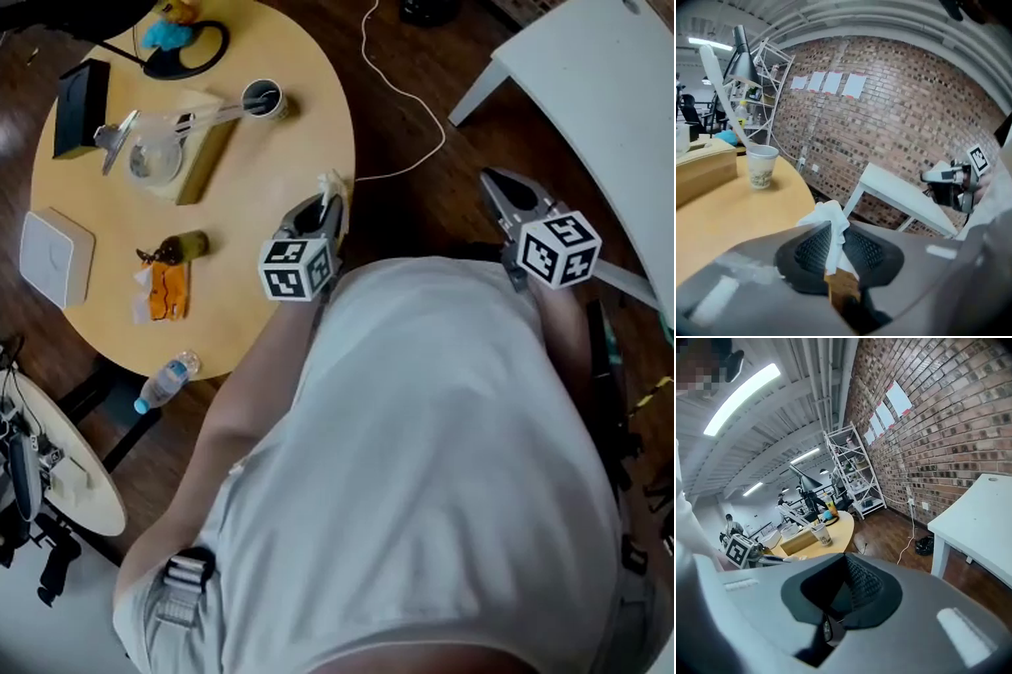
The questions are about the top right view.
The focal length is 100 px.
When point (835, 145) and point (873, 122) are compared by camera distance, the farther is point (835, 145).
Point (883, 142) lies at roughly 102.8 cm from the camera.
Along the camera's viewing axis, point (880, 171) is 88.4 cm out.
